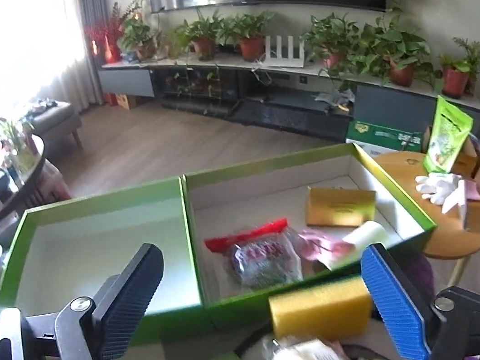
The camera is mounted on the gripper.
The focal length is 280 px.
Q1. Does moving the green box near (377, 141) to where the yellow sponge is mean moving it farther from the camera or closer to the camera?
A1. Closer.

Q2. Answer up or down. In the frame, which way is the yellow sponge from the green snack bag near (450, 128)?
A2. Down.

Q3. I'm curious, is the gold gift box near (329, 206) wider than 30 mm? Reply YES or NO.
A3. YES.

Q4. Which horizontal direction in the frame leads the green snack bag near (450, 128) to the gold gift box near (329, 206)?
A4. Left.

Q5. Considering the location of the gold gift box near (329, 206), what displacement along the camera's left/right, up/down and forward/back would the green-rimmed cardboard box near (229, 200) need to reach it?
A5. 143 mm right; 3 mm down; 56 mm back.

